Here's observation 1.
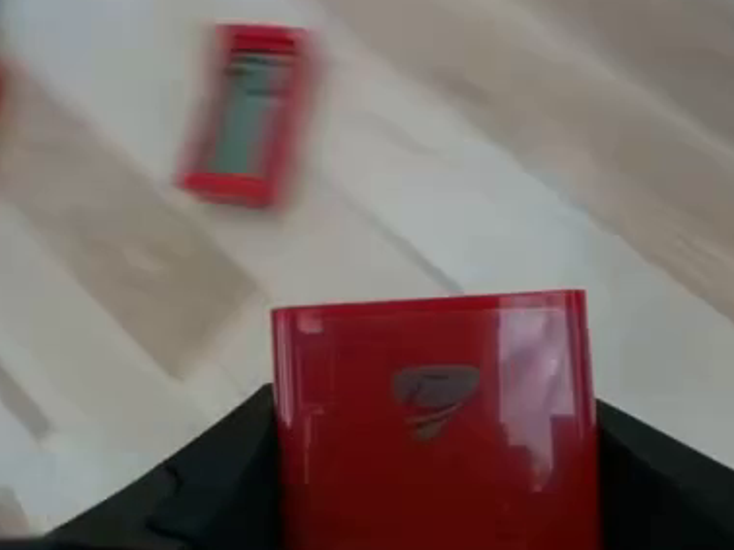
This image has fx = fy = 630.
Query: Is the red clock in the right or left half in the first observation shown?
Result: Left
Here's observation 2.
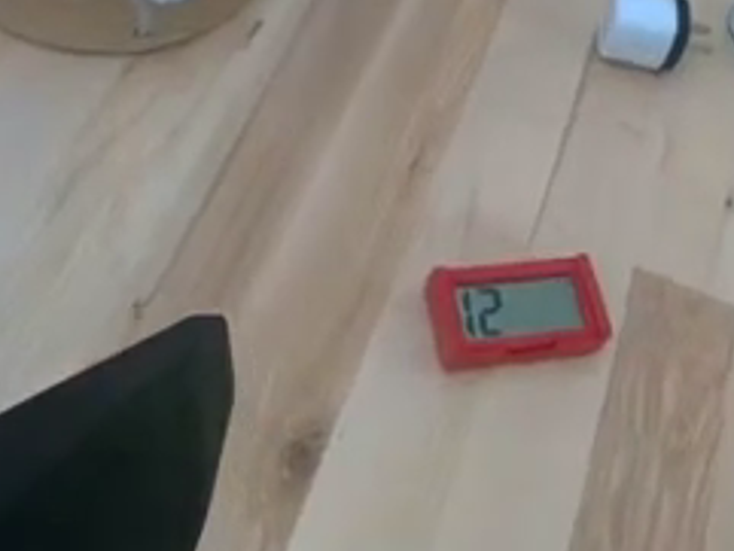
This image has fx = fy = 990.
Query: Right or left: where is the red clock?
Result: Right
